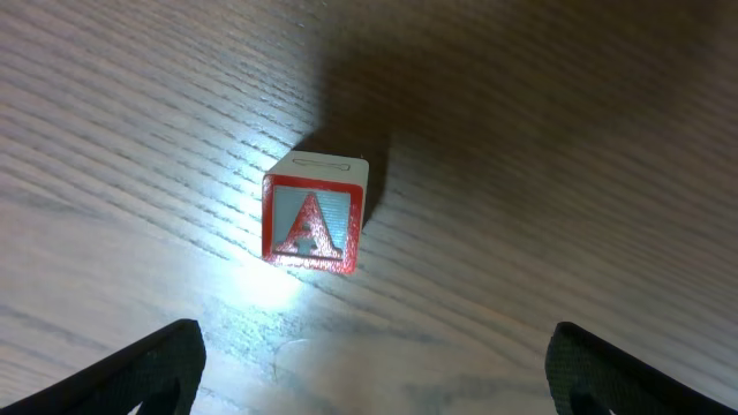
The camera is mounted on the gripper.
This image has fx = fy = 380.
Estimate depth: the point at column 315, row 368.
1) 4.0 cm
2) 8.3 cm
3) 17.0 cm
3
I'd like the distance from the camera to the point at column 516, row 97.
1) 12.5 cm
2) 7.5 cm
1
the depth at the point at column 299, row 262?
1) 22.1 cm
2) 11.6 cm
2
Tell me how far into the scene the point at column 639, row 346 sits, measured from the camera.
1) 15.9 cm
2) 4.8 cm
3) 8.7 cm
1
How far into the scene is the point at column 181, row 25, counting from the camera?
1) 5.1 cm
2) 12.0 cm
3) 7.9 cm
2
